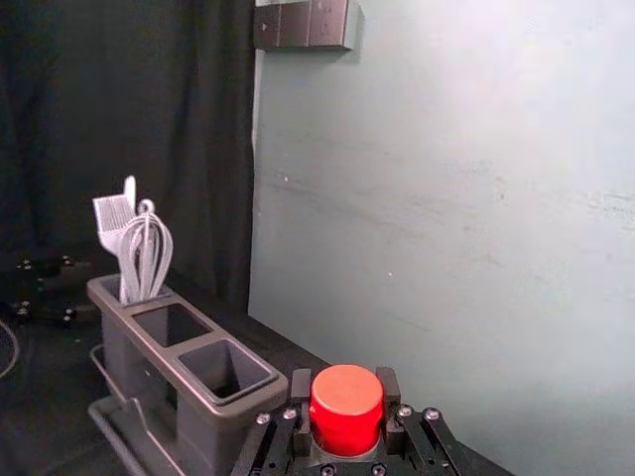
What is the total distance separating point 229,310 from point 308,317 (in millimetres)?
364

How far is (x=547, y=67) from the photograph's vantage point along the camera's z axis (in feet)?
1.931

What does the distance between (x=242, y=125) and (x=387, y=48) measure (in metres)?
0.407

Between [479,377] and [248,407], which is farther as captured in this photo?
[479,377]

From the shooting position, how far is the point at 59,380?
18.48 inches

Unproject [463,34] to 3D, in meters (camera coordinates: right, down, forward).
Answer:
(0.248, -0.346, 0.653)

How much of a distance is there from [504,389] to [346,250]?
41.6cm

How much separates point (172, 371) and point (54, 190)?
0.741 m

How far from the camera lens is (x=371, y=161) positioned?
2.663 feet

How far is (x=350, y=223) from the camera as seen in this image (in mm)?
873

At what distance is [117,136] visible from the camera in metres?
0.861

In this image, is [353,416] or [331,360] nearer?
[353,416]

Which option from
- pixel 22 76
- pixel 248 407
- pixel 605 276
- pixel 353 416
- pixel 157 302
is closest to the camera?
pixel 353 416

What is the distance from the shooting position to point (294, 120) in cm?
92.4

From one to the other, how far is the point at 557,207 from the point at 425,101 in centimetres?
29.1

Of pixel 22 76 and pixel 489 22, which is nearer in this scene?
pixel 489 22

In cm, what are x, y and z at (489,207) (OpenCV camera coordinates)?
(30.2, -5.4, 68.0)

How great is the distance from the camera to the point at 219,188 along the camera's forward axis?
1.016 meters

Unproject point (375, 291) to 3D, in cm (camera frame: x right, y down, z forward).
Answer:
(13.0, 11.5, 86.4)

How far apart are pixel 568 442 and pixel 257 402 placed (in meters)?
0.673

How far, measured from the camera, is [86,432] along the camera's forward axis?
0.406 m

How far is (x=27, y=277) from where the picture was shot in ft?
1.491

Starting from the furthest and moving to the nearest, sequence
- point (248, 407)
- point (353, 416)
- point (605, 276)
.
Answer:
point (605, 276) → point (248, 407) → point (353, 416)
